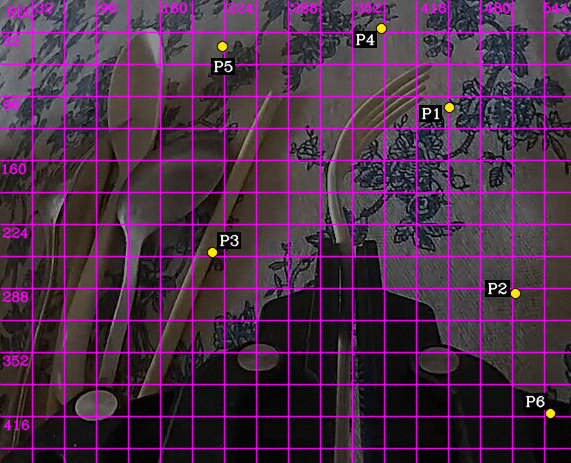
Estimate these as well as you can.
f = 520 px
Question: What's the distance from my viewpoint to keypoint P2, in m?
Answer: about 0.124 m

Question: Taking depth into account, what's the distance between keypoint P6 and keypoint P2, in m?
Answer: about 0.056 m

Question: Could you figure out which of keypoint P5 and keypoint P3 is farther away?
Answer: keypoint P5

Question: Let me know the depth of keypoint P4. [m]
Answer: about 0.184 m

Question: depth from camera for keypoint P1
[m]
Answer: about 0.156 m

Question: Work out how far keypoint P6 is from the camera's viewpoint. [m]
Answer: about 0.072 m

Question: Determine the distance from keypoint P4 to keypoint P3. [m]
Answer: about 0.105 m

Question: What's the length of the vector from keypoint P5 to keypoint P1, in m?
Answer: about 0.111 m

